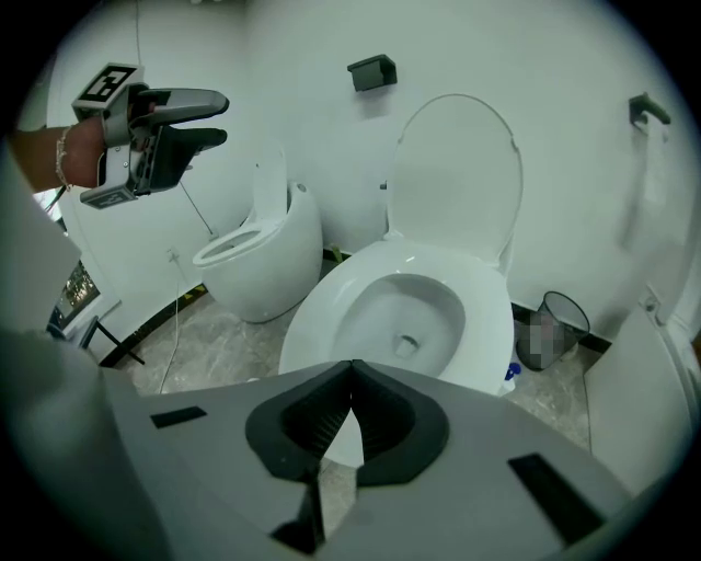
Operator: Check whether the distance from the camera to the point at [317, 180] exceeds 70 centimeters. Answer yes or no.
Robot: yes
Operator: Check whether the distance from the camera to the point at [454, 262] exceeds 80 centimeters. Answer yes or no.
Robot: no
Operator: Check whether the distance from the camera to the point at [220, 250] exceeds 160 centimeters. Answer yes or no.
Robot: no
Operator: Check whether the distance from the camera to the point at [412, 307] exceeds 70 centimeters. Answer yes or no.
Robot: no
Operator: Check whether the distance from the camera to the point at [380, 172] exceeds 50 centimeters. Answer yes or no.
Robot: yes
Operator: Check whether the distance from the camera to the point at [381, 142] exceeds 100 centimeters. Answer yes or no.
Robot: no
